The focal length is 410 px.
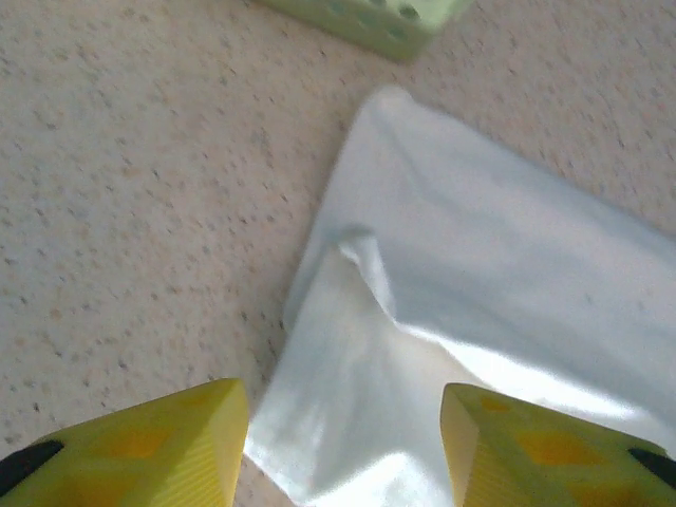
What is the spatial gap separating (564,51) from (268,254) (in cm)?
19.9

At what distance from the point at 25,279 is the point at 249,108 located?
0.123m

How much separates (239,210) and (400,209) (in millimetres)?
78

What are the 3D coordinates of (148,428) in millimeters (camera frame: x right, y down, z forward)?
(-33, 30, 71)

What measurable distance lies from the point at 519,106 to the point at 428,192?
2.86 inches

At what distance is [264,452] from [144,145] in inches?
5.89

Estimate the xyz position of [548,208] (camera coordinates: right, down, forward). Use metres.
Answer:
(0.113, -0.024, 0.219)

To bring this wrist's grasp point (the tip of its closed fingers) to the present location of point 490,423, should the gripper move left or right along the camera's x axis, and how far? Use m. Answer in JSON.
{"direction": "right", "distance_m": 0.025}

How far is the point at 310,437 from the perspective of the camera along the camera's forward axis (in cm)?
18.9

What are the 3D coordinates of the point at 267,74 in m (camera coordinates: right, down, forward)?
(-0.034, -0.086, 0.198)

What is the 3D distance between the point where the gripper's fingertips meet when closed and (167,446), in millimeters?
41

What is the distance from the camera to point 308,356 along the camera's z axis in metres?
0.192

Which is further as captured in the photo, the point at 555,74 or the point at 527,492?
the point at 555,74

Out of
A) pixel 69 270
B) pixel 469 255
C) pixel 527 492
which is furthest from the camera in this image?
pixel 469 255

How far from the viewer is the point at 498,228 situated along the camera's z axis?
213mm

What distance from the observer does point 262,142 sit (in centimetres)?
19.5

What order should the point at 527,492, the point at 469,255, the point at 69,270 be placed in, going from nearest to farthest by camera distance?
the point at 527,492 < the point at 69,270 < the point at 469,255

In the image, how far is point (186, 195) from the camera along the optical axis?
7.38 inches

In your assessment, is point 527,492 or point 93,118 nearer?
point 527,492

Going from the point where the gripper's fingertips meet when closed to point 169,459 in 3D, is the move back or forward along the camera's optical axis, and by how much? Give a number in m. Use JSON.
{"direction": "back", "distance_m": 0.034}

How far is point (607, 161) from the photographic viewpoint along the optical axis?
228 mm

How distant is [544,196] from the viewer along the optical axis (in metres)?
0.219

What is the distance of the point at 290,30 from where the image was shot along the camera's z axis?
202mm

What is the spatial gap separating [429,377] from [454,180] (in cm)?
10.0

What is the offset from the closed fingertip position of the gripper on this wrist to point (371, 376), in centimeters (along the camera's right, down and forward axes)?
(1.5, 2.5, 10.3)

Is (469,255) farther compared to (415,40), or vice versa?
(469,255)

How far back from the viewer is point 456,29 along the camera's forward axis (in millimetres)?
217
